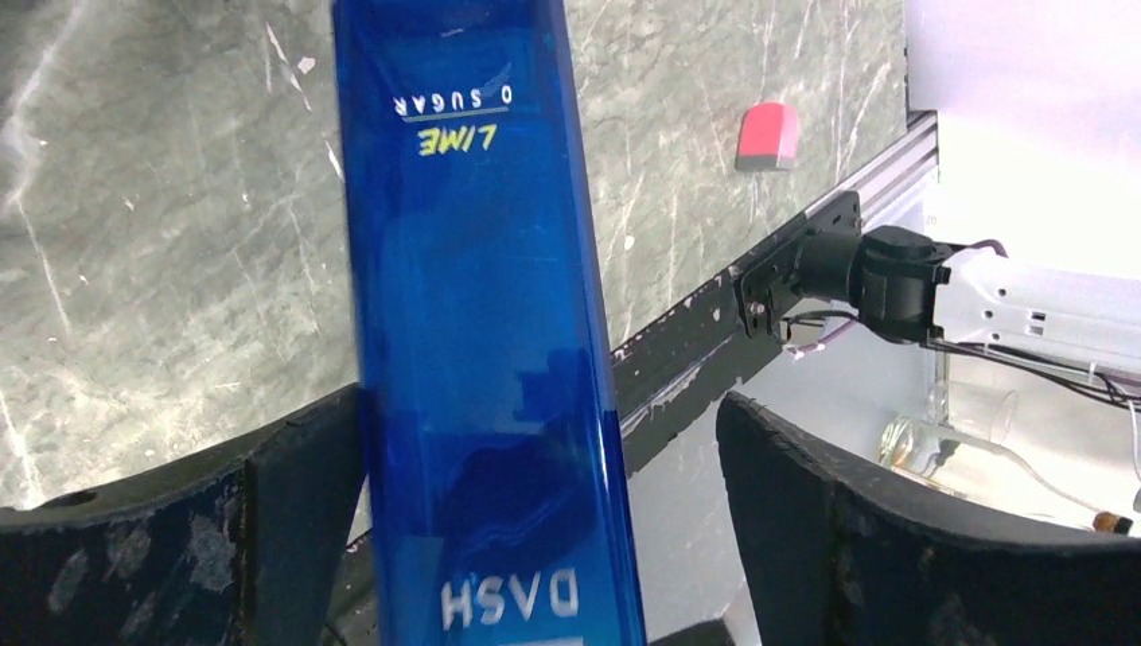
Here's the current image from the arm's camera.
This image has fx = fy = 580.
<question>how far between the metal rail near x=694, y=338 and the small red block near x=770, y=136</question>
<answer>My estimate is 17.6 centimetres.</answer>
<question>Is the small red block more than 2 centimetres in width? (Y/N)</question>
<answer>Y</answer>
